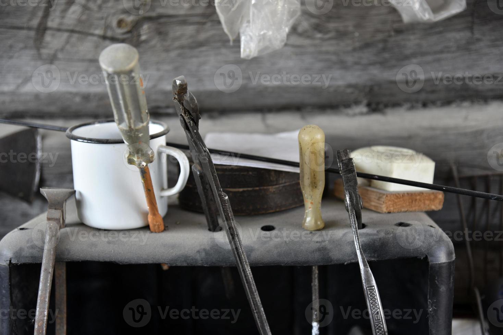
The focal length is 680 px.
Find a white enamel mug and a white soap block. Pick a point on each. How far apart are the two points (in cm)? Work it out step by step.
White enamel mug: pixel (119, 177), depth ≈ 58.4 cm
White soap block: pixel (394, 165), depth ≈ 62.5 cm
Difference in the image plane ≈ 24.7 cm
Depth difference = 62.5 - 58.4 = 4.1 cm
Distance = sqrt(difference in the image plane^2 + depth difference^2) = sqrt(24.7^2 + 4.1^2) = 25.0 cm
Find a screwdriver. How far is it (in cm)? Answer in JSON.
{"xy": [131, 117], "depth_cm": 47.8}
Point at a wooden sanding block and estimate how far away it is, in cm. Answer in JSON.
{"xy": [395, 199], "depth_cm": 63.2}
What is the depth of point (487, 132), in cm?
75.0
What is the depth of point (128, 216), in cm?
59.5
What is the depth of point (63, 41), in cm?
72.1
